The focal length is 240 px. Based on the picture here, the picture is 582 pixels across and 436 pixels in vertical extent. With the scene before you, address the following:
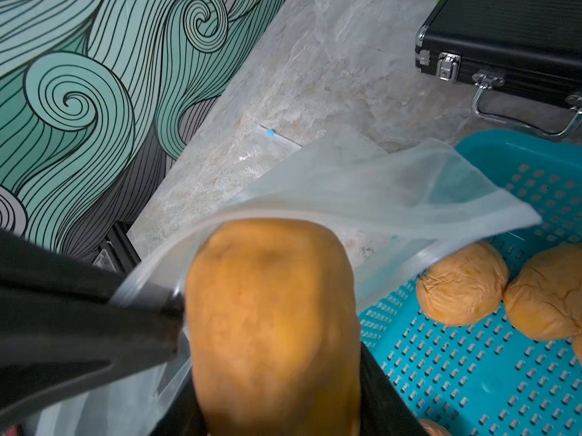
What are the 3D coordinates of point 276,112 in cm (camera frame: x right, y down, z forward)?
(-2.7, -19.4, 48.2)

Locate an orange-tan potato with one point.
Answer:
[271, 313]

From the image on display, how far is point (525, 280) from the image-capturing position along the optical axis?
0.738ft

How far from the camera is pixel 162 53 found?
51.6 centimetres

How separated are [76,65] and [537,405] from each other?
30.13 inches

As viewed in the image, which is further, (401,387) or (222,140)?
(222,140)

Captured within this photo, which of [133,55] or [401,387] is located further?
[133,55]

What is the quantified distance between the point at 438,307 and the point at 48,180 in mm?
685

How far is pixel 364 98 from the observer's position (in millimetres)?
406

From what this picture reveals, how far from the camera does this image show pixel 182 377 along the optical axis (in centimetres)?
7.2

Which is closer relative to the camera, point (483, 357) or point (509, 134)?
point (509, 134)

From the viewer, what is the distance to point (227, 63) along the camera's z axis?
618 millimetres

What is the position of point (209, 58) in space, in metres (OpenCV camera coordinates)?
(-0.195, -0.358, 0.584)

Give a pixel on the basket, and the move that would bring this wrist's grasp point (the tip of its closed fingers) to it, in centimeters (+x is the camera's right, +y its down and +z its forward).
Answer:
(477, 371), offset (19.0, 9.6, 15.5)

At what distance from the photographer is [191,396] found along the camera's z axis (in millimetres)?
70

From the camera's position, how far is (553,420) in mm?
220

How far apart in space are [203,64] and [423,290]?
629 mm

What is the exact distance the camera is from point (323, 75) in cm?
45.8

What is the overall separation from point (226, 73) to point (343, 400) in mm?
709
